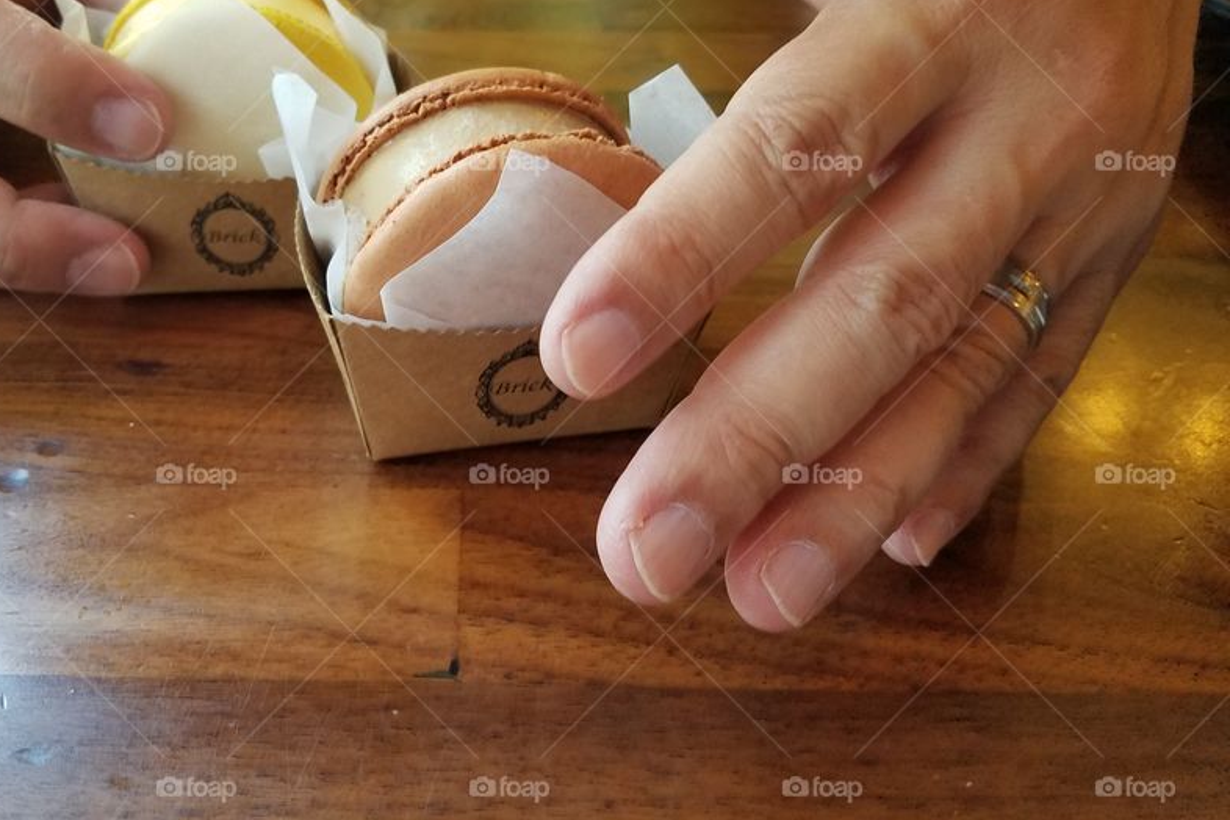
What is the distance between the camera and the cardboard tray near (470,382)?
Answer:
About 31.7 cm.
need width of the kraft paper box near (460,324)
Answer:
About 8.2 cm.
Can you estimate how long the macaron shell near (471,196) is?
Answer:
About 5.7 cm.
